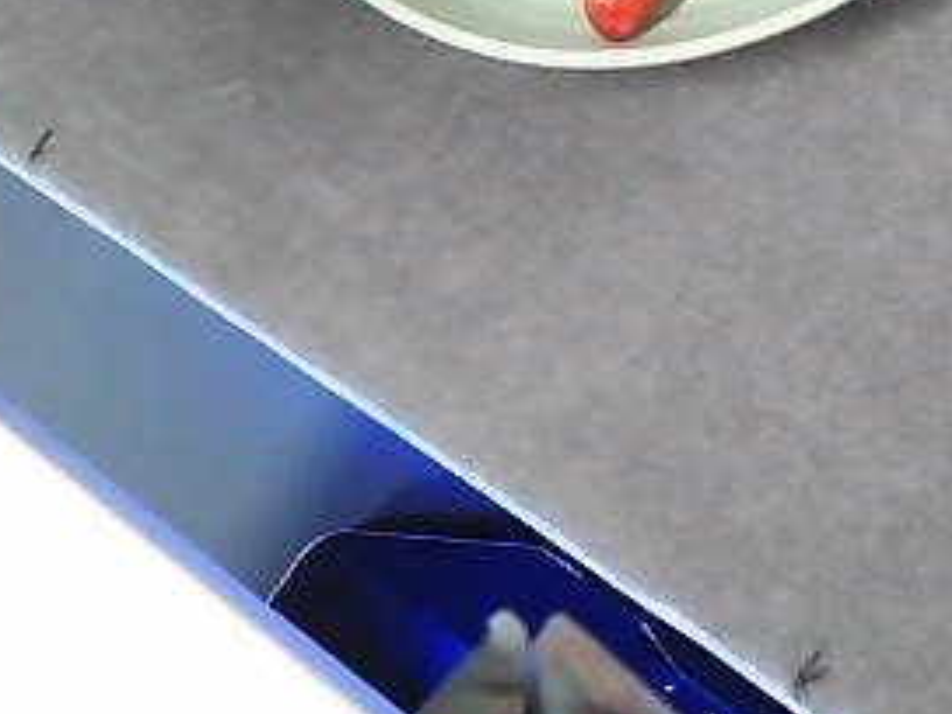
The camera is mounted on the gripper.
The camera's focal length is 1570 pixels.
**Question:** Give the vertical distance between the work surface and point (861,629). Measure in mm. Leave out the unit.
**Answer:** 0

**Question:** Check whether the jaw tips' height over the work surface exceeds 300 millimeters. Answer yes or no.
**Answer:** no

